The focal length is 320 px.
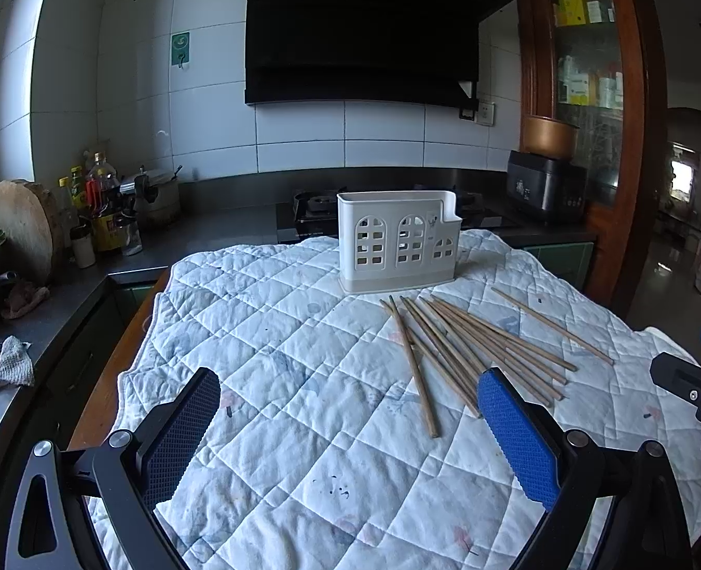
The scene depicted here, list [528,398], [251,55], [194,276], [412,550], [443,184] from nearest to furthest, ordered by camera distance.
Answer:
1. [412,550]
2. [528,398]
3. [194,276]
4. [251,55]
5. [443,184]

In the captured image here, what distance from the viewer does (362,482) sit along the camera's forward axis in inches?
8.38

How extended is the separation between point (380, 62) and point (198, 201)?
0.819 metres

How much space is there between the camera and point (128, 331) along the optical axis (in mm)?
398

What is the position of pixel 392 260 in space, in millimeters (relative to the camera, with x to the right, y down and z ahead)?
(62, -36, 471)

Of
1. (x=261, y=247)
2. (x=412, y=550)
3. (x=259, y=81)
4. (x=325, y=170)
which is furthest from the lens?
(x=325, y=170)

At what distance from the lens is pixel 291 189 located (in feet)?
3.700

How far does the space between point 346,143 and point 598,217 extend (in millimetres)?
1013

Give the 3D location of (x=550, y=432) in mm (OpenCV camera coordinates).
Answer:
(55, 40, 68)

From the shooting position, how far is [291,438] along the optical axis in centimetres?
25.2

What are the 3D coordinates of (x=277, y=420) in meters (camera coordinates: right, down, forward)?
(-0.066, 0.124, 0.270)

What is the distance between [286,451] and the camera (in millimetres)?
238

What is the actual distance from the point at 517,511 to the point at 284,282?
18.01 inches

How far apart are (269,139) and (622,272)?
1412 mm

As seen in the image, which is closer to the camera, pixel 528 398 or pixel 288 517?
pixel 288 517

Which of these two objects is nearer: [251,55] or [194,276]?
[194,276]

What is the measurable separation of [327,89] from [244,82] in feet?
0.994

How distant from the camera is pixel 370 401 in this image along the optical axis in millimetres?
293

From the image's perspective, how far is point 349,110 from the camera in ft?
3.491

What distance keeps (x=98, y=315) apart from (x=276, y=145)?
0.828m

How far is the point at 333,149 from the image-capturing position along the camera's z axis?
3.681 ft

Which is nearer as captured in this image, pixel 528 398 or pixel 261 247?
pixel 528 398

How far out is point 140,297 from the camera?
655 millimetres
